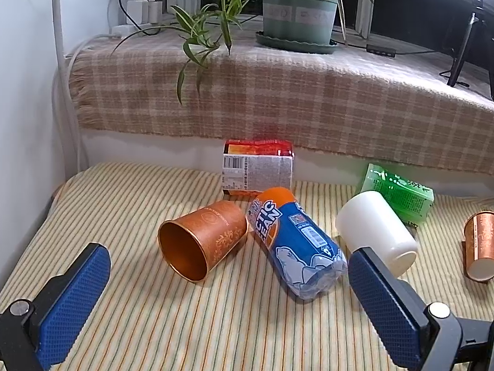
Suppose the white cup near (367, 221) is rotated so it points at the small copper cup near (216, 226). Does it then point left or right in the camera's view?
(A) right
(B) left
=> B
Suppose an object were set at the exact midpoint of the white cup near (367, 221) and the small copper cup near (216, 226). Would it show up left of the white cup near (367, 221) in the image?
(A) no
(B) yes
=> B
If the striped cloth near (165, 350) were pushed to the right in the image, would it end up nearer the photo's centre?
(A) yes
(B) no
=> A
